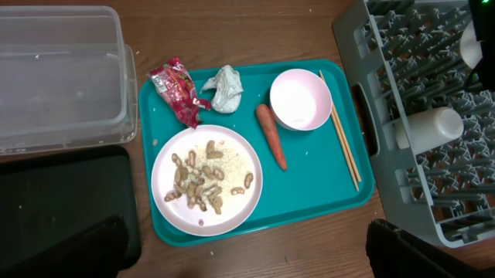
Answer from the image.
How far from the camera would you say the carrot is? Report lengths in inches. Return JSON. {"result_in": 18}
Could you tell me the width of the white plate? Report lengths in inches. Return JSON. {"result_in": 7}
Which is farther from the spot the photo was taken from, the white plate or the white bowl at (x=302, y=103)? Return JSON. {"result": "white bowl"}
